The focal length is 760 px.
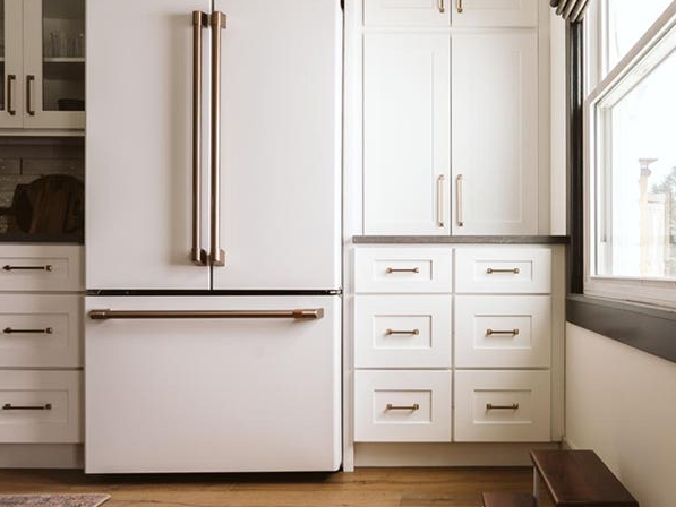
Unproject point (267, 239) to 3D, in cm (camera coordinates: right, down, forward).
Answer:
(-23, -5, 267)

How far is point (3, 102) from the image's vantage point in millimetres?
3155

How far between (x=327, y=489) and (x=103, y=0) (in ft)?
6.00

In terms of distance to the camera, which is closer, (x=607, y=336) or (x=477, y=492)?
(x=607, y=336)

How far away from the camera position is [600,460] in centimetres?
188

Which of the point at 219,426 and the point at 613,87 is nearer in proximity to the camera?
the point at 613,87

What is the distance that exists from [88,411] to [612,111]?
6.65 ft

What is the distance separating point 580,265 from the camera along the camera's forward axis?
263 centimetres

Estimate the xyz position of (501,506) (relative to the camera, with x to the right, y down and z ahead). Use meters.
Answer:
(0.40, 0.62, 1.86)

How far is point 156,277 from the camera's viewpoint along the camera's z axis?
2.72m

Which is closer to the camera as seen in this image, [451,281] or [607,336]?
[607,336]

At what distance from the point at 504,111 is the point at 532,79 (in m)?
0.17

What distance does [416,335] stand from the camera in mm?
2763

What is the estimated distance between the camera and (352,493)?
2556mm

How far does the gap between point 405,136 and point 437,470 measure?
1.28 metres

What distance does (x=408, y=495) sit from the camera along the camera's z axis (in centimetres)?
250

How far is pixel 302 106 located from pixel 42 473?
162 cm

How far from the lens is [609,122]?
2.39 m

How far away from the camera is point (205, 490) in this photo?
266 centimetres

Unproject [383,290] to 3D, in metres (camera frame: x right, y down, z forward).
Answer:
(0.17, 0.13, 2.77)

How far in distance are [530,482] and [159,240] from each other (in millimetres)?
1529
